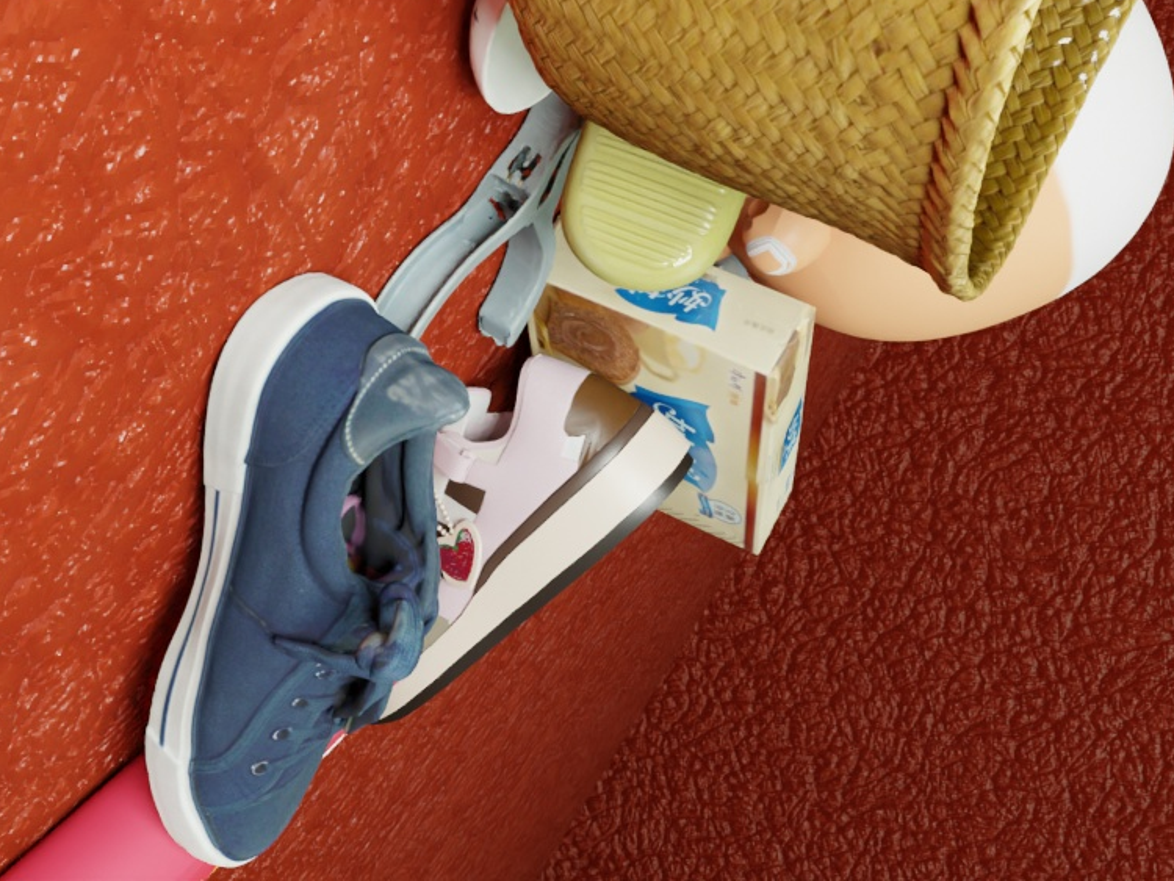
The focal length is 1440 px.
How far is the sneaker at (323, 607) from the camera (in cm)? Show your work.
Edge pixels: (350, 282), (241, 866)
True span parallel to the image plane ≈ 24.7 cm
Span in the image = √((350 - 241)² + (866 - 282)²) = 594 px
Depth = focal length × true span / span in the image = 1440 × 24.7 / 594 = 59.9 cm
